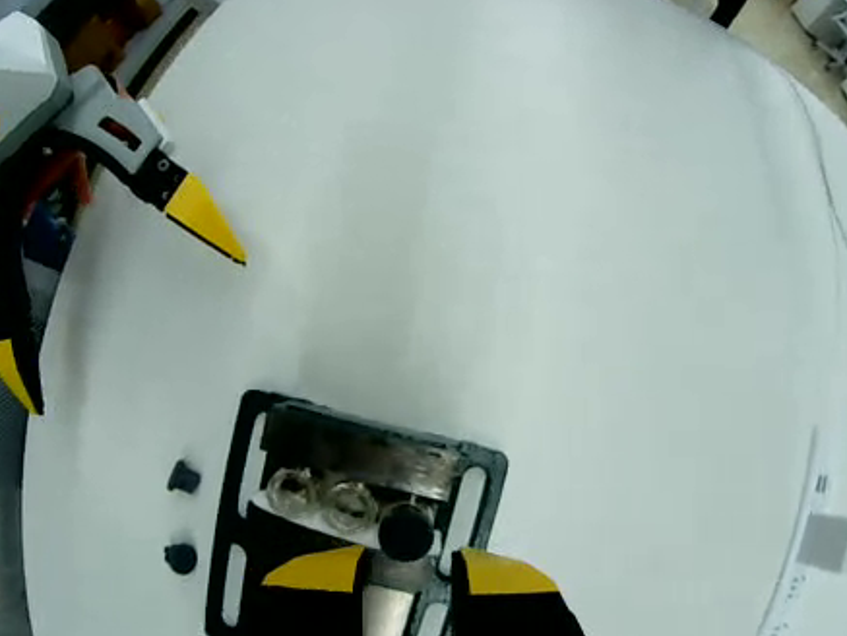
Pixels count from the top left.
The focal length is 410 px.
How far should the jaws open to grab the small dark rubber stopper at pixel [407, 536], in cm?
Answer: roughly 1.8 centimetres
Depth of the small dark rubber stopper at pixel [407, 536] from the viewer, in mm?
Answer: roughly 131 millimetres
